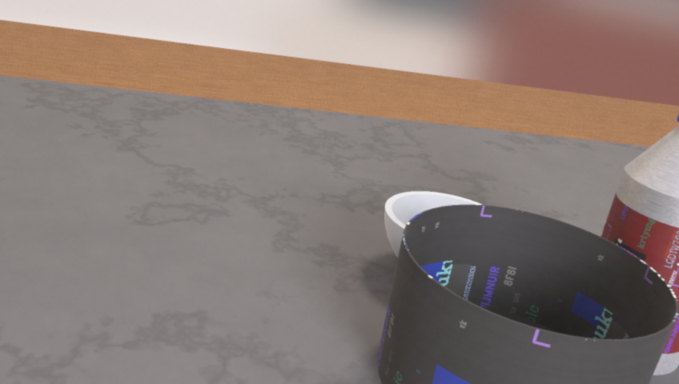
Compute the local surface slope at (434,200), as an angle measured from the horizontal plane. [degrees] Roughly 83 deg.
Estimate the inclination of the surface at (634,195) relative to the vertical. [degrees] Roughly 0 deg.
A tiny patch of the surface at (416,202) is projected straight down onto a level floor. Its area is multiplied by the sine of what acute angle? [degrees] Roughly 11 deg.
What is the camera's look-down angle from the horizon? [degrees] Roughly 22 deg.
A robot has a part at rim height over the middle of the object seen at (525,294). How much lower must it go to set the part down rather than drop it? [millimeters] Roughly 66 millimetres.
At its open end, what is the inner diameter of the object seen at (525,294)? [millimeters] Roughly 132 millimetres.
